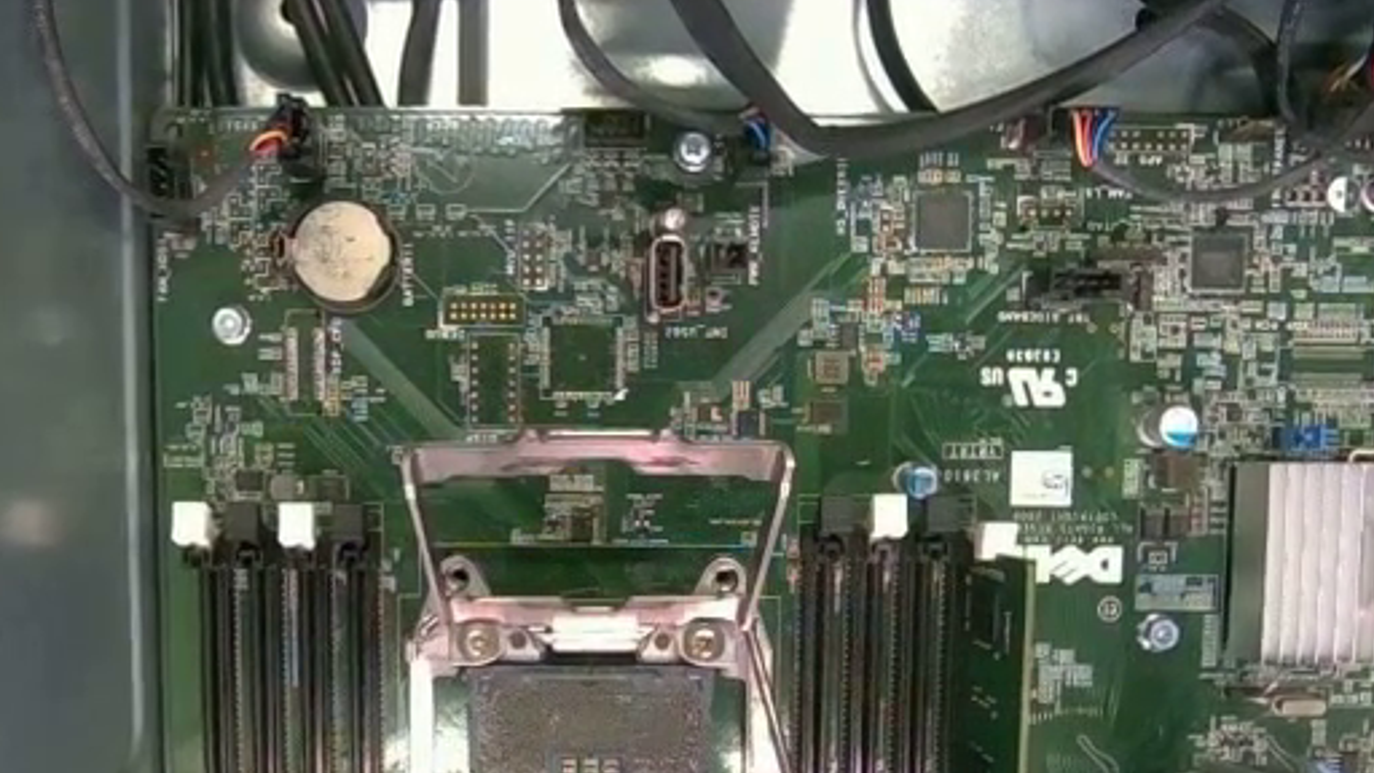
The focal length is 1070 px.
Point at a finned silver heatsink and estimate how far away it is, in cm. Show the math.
Location: (1337, 538)
Opposite edges: (1333, 462), (1333, 664)
Apparent span = 664 - 462 = 202 px
Physical span ≈ 4.2 cm
Distance = focal length × physical span / apparent span = 1070 × 4.2 / 202 = 22.2 cm
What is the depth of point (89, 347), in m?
0.20
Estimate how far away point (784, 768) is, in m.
0.23
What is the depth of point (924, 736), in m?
0.23
